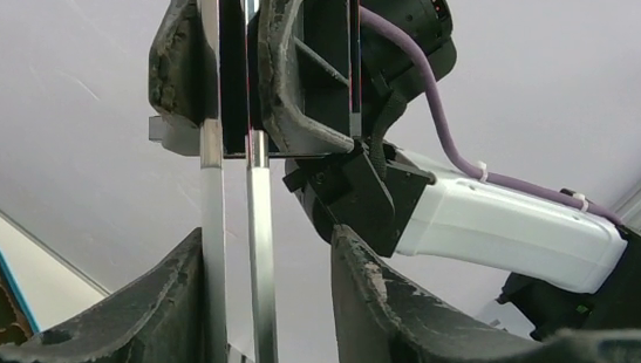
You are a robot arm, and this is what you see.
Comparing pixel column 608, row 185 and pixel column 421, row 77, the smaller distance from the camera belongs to pixel column 421, row 77.
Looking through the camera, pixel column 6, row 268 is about 434 millimeters away.
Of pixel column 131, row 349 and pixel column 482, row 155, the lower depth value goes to pixel column 131, row 349.
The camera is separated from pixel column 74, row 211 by 669 millimeters.
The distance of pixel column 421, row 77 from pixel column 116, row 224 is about 533 millimeters.
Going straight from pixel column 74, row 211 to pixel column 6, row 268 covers 245 millimeters.
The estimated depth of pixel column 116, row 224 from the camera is 679 millimeters.
